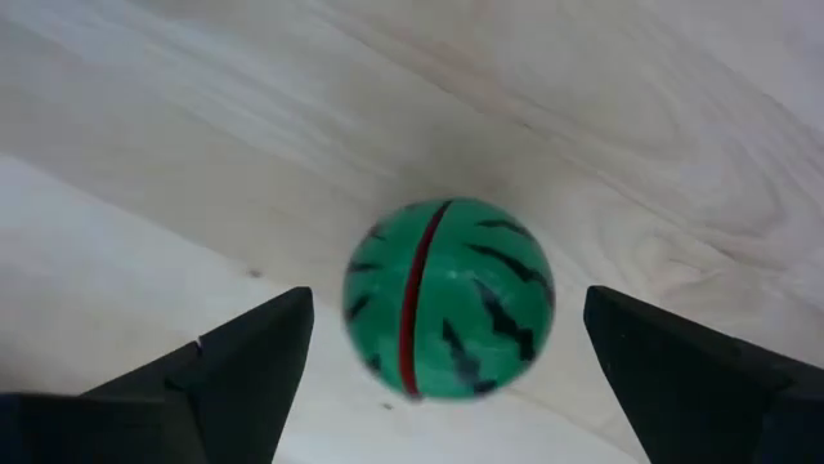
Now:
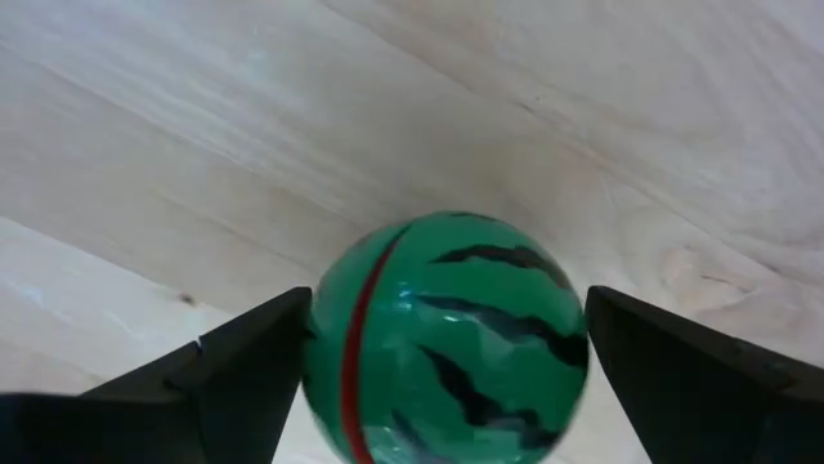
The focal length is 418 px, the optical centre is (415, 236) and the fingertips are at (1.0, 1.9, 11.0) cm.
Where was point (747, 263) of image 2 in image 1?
[706, 249]
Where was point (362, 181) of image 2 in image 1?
[389, 177]
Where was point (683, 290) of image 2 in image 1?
[653, 270]
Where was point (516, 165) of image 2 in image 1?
[514, 167]
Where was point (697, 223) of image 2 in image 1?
[662, 216]
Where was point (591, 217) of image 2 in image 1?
[576, 209]
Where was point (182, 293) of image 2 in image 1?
[250, 269]
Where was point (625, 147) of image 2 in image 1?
[602, 155]
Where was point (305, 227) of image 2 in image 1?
[343, 213]
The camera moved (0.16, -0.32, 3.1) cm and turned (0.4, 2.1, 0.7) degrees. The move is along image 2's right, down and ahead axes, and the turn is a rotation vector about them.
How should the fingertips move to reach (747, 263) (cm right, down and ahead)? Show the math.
Match in image 1: (706, 249)
Lens distortion: small
With the camera's turn undone = (706, 249) rotated by (-0.4, -2.1, -0.7) degrees = (684, 248)
Parallax in x = 684 − 747 = -63 px
Pixels from centre = 684 − 415 = 269 px
Depth = (focal length × move right − pixels from centre × move ahead) ÷ parallax = (418 × 0.16 − 269 × 3.1) ÷ (-63) = (66.88 − 833.9) ÷ (-63) = -767.02 ÷ (-63) = 12.2 cm
Right of the camera = (x − centre x) × depth ÷ focal length = (747 − 415) × 12.2 ÷ 418 = 9.7 cm
Down from the camera = (y − centre y) × depth ÷ focal length = (263 − 236) × 12.2 ÷ 418 = 0.8 cm
From the fingertips = (right, down, depth) − fingertips = (9.7, 0.8, 12.2) − (1.0, 1.9, 11.0) = (8.7, -1.1, 1.2) cm
Would the fingertips close on that exact spot? no
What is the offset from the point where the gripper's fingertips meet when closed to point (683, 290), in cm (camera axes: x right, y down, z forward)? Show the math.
Match in image 1: (653, 270)
Lens distortion: small
With the camera's turn undone = (653, 270) rotated by (-0.4, -2.1, -0.7) degrees = (634, 269)
Parallax in x = 634 − 683 = -49 px
Pixels from centre = 634 − 415 = 219 px
Depth = (focal length × move right − pixels from centre × move ahead) ÷ parallax = (418 × 0.16 − 219 × 3.1) ÷ (-49) = (66.88 − 678.9) ÷ (-49) = -612.02 ÷ (-49) = 12.5 cm
Right of the camera = (x − centre x) × depth ÷ focal length = (683 − 415) × 12.5 ÷ 418 = 8.0 cm
Down from the camera = (y − centre y) × depth ÷ focal length = (290 − 236) × 12.5 ÷ 418 = 1.6 cm
From the fingertips = (right, down, depth) − fingertips = (8.0, 1.6, 12.5) − (1.0, 1.9, 11.0) = (7.0, -0.3, 1.5) cm
Would the fingertips close on that exact spot? no
